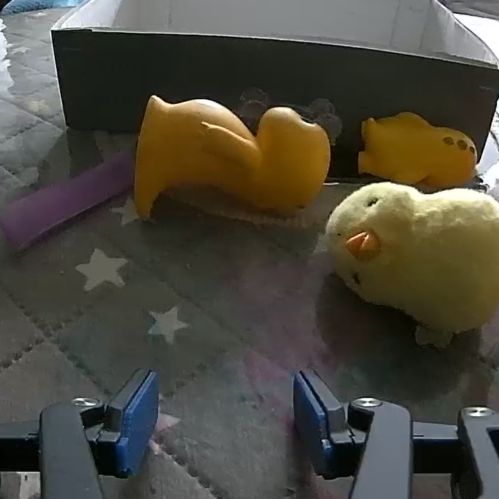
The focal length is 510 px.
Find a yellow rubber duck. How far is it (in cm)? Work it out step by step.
Pixel: (188, 143)
Opposite edges: (136, 156), (327, 169)
Size in the image = sqrt((327 - 136)^2 + (169 - 156)^2) = 191 px
True size ≈ 9.1 cm
Distance = focal length * true size / size in the image = 510 * 9.1 / 191 = 24.3 cm
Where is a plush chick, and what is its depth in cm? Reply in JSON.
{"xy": [438, 257], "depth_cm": 17.0}
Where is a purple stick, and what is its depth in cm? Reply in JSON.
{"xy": [36, 214], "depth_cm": 23.1}
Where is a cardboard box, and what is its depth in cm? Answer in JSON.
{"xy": [180, 35], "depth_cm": 26.9}
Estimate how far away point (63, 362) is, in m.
0.185
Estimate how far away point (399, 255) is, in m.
0.178
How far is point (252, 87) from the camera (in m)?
0.287
